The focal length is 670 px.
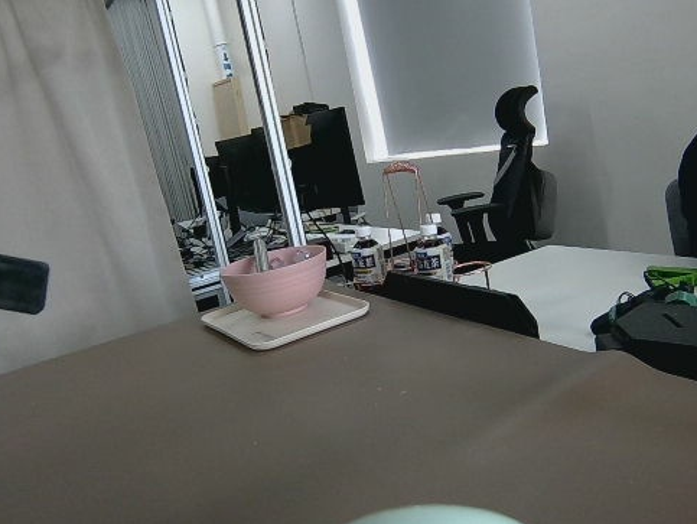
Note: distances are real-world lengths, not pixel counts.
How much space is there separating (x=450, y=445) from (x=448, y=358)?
0.224m

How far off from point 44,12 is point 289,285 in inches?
45.31

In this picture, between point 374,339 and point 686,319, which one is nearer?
point 686,319

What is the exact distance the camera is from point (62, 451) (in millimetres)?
813

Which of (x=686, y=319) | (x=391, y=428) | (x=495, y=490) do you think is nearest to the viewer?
(x=495, y=490)

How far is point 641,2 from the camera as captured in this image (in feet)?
8.739

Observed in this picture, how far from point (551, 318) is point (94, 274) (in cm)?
123.6

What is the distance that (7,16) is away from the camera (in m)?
1.733

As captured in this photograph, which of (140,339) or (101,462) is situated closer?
(101,462)

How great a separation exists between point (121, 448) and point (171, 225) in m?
1.239

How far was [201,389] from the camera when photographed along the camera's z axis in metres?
0.929

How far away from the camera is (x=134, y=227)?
1.895 m

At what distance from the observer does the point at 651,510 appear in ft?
1.553

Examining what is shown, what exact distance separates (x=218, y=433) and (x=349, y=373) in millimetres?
186

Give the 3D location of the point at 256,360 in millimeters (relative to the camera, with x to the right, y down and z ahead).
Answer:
(-137, 146, 999)

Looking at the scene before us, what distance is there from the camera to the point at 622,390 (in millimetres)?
656

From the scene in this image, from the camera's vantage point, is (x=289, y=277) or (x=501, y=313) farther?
(x=289, y=277)

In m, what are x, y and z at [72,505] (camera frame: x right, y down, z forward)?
(-0.274, 0.243, 0.672)

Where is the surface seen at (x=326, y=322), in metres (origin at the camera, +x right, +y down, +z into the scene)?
(-0.035, 0.098, 1.075)

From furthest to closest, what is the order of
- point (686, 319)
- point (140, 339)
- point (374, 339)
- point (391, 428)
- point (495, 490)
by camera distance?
point (140, 339)
point (374, 339)
point (686, 319)
point (391, 428)
point (495, 490)

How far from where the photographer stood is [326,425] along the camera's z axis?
730 millimetres

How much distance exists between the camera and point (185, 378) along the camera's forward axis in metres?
0.985

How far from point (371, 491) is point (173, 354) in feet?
2.059
